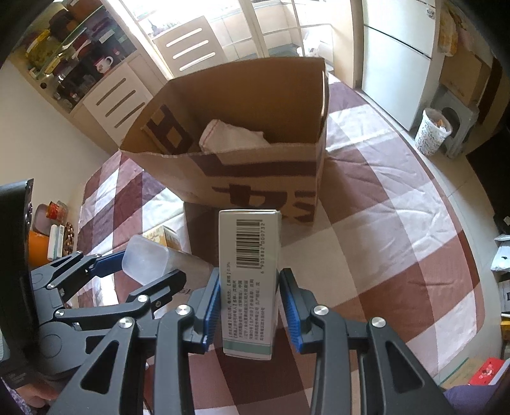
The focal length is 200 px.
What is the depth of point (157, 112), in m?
0.23
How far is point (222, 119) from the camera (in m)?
0.29
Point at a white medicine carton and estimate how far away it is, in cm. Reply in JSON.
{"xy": [250, 275], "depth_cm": 9.9}
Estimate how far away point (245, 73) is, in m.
0.20
